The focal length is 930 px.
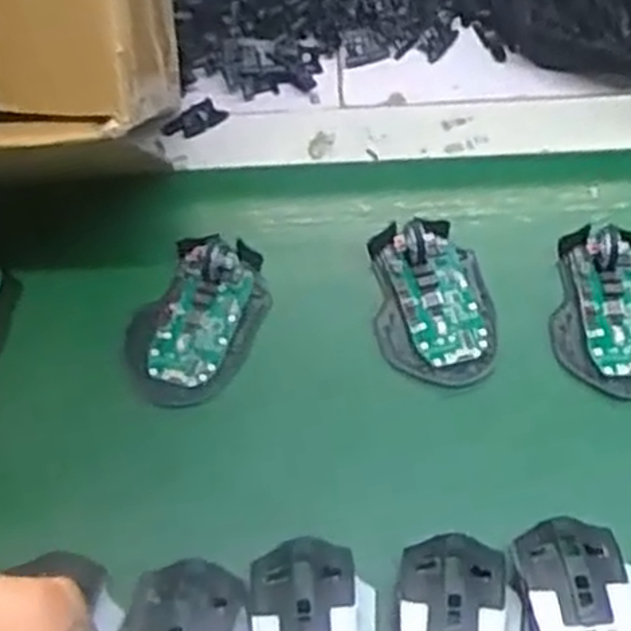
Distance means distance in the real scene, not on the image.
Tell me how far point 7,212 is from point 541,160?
374mm

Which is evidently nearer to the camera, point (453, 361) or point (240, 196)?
point (453, 361)

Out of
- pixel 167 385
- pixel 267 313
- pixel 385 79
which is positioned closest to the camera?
pixel 167 385

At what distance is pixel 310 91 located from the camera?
689 mm

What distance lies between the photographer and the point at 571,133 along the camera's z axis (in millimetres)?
660

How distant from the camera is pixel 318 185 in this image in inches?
25.35

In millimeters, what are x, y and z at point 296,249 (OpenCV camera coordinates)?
(-13, -45, 623)

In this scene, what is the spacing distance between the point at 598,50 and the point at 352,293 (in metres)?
0.27

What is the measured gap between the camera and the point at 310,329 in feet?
2.04

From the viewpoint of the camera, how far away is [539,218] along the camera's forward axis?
628 millimetres

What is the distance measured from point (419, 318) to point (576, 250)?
0.365 feet

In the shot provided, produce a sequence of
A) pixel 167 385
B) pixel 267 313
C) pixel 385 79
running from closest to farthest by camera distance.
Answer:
pixel 167 385 → pixel 267 313 → pixel 385 79

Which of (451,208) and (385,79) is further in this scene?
(385,79)

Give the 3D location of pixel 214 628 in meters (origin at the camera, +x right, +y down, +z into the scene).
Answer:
(-0.051, 0.158, 0.465)

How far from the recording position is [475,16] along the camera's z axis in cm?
71.7

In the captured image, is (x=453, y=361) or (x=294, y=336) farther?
(x=294, y=336)

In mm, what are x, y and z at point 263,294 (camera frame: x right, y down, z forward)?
(-33, -13, 595)

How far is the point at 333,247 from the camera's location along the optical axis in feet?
2.04

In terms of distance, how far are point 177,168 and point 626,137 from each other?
1.040ft

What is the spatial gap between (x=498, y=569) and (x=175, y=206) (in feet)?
1.06

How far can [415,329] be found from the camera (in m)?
0.57

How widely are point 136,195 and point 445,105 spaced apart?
232mm

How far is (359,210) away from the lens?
0.63 metres
